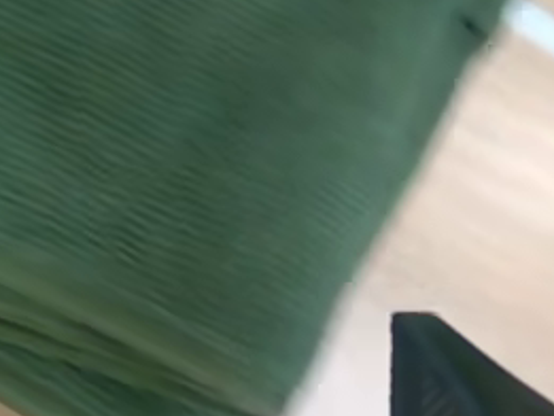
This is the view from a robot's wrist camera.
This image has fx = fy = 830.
depth difference (the spot at pixel (374, 397) farther than the spot at pixel (168, 145)) - 46 millimeters
depth difference (the spot at pixel (463, 287) farther than the spot at pixel (238, 385)) - 64 millimeters
depth difference (the spot at pixel (533, 200) farther than the spot at pixel (317, 109)) - 62 millimeters
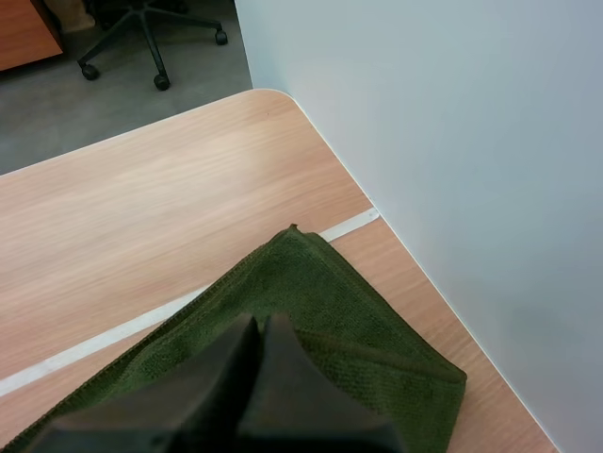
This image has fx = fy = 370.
depth difference (the office chair @ (152, 37) farther than the spot at pixel (22, 332)) - 1309 millimeters
depth difference (the spot at pixel (151, 131) farther than the spot at pixel (570, 101)) - 273 millimeters
depth difference (the spot at pixel (202, 164) farther than the towel @ (320, 282)) - 79 millimeters
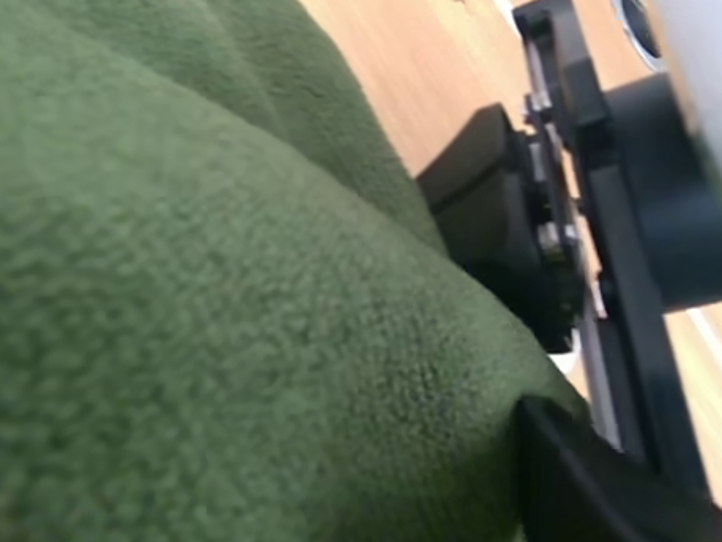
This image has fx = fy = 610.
depth difference (the spot at pixel (607, 196) farther than the spot at pixel (235, 323)) - 46 millimeters
depth difference (the spot at pixel (353, 46) farther than the spot at pixel (659, 501)) - 164 millimeters
